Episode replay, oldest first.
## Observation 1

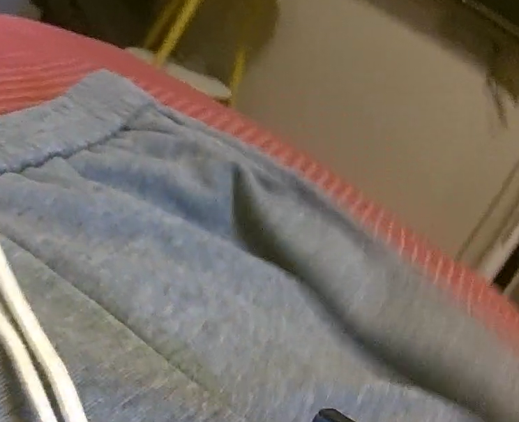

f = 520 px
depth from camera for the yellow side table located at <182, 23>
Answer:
1.572 m.
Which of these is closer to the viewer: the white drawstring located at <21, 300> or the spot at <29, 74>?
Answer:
The white drawstring located at <21, 300>.
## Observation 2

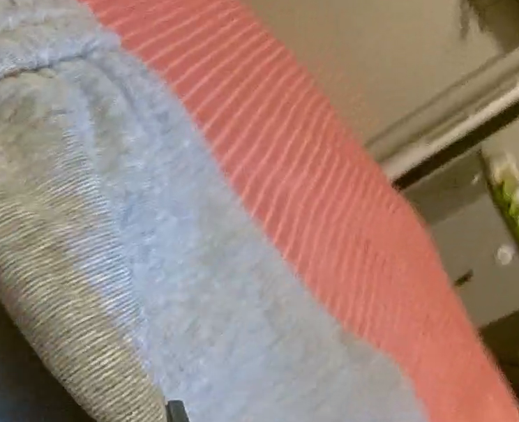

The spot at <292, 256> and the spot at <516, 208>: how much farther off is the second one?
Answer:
1.268 m.
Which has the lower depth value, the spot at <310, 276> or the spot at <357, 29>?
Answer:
The spot at <310, 276>.
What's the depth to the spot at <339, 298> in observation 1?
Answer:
0.233 m.
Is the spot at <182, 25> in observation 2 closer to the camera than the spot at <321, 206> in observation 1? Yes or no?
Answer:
No.
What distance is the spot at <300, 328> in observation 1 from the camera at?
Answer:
0.213 m.
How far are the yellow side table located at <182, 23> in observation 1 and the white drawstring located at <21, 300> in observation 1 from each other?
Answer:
1.564 m.
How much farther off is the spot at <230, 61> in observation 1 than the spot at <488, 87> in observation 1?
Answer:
0.279 m.
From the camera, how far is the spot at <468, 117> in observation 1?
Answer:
1.711 m.
